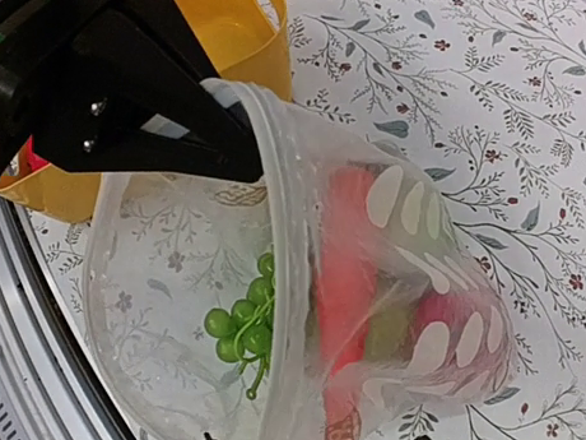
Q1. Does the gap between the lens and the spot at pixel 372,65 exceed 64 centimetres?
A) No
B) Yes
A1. A) No

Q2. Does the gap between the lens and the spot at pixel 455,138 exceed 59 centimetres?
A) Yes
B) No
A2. B) No

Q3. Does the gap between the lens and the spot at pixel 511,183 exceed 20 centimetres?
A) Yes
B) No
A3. A) Yes

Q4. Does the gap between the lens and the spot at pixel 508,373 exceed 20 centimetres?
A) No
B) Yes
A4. B) Yes

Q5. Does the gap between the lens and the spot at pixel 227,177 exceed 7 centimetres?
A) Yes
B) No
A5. A) Yes

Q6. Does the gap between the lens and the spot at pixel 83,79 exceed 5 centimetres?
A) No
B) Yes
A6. B) Yes

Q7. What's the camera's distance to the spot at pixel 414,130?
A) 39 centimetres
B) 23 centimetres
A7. A) 39 centimetres

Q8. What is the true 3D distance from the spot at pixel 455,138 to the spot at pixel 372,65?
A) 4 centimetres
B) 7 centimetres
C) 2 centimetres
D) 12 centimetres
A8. D) 12 centimetres

